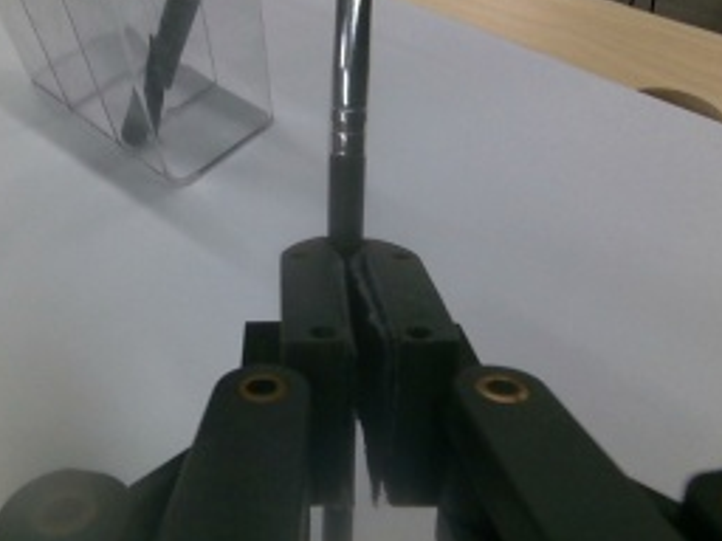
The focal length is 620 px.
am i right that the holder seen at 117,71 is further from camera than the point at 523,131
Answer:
No
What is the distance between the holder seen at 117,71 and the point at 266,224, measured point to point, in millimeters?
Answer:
77
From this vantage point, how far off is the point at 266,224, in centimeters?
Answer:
23.3
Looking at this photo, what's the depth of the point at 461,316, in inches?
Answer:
8.2
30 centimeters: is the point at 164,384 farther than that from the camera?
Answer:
No
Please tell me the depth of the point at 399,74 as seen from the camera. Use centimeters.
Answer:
29.0
